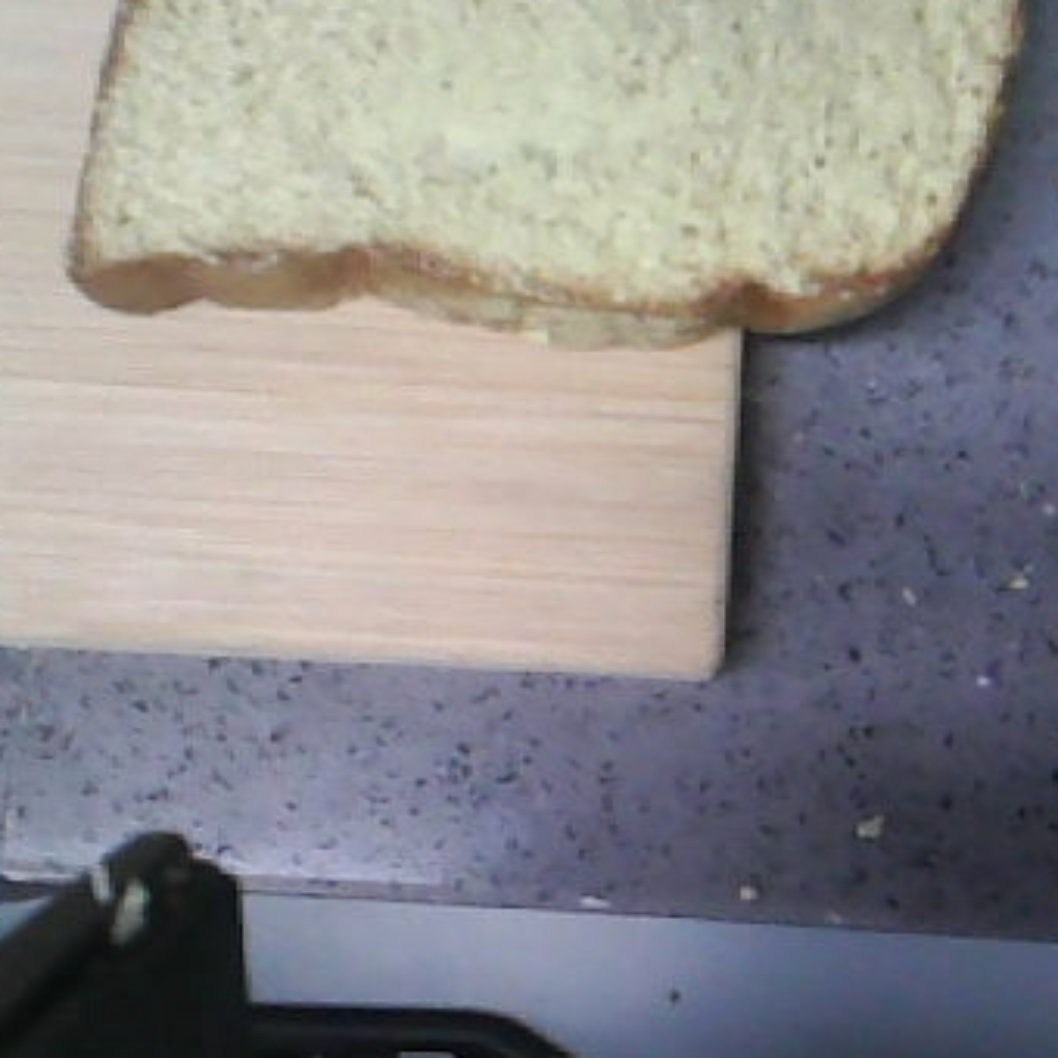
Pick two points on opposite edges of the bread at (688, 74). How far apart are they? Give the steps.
True size ≈ 14.1 cm
Opposite edges: (104, 74), (1006, 74)
Size in pixels = 1006 - 104 = 902 px
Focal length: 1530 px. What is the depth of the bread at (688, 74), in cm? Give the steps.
Depth = focal length · true size / size in pixels = 1530 · 14.1 / 902 = 23.9 cm
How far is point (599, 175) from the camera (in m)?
0.238
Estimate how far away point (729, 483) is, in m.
0.247
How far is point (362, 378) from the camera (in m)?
0.250
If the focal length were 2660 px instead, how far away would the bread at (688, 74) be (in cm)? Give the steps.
Depth = focal length · true size / size in pixels = 2660 · 14.1 / 902 = 41.6 cm
